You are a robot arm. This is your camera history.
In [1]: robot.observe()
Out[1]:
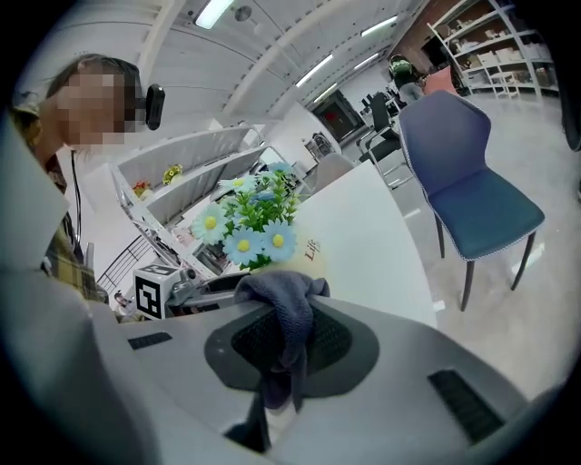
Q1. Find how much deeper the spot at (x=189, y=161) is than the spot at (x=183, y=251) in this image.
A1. 0.664 m

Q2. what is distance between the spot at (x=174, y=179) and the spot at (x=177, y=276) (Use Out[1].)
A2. 1.083 m

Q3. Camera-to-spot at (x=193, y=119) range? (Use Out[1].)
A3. 1.616 m

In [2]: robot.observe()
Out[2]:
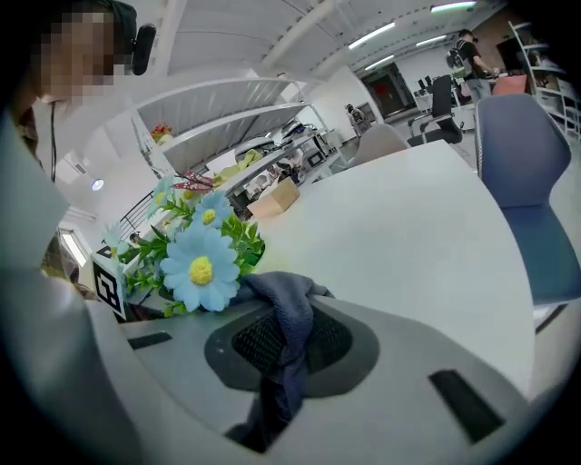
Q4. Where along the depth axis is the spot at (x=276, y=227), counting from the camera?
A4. 0.407 m

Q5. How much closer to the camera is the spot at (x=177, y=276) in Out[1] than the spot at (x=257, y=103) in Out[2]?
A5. 1.374 m

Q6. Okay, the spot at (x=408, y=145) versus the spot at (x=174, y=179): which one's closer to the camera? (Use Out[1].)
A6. The spot at (x=408, y=145)

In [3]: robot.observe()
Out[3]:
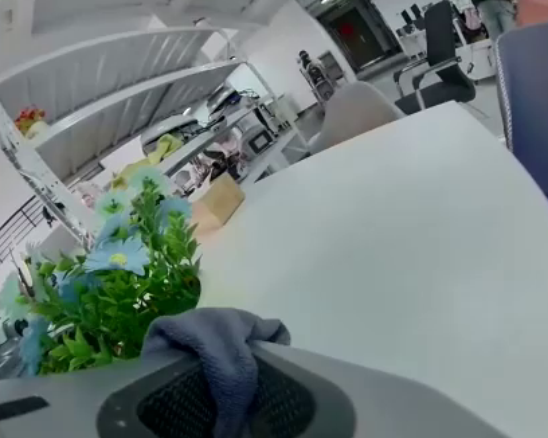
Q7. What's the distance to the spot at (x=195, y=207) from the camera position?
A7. 0.446 m

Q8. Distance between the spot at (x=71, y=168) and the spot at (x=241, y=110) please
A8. 1.213 m

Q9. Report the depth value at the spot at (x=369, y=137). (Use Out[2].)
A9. 0.805 m

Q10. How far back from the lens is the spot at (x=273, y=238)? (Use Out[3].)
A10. 0.292 m

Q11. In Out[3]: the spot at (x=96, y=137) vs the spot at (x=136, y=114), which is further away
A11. The spot at (x=136, y=114)

